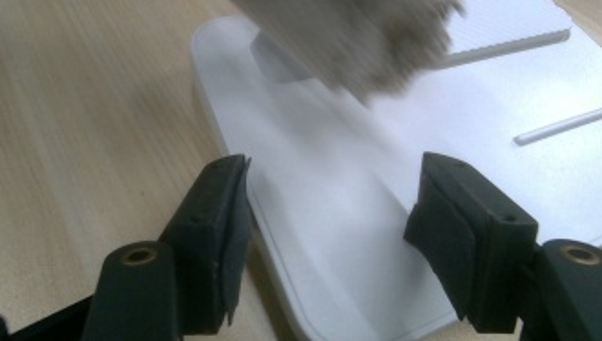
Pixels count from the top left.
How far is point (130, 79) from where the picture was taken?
5.7 inches.
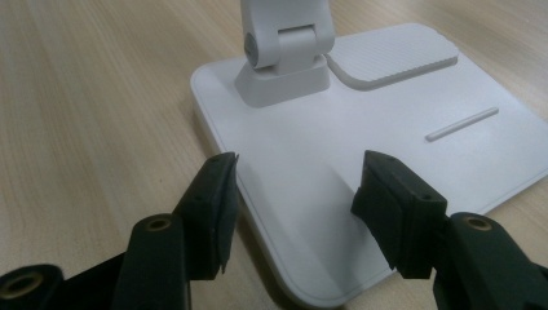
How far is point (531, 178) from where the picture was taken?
5.0 inches.
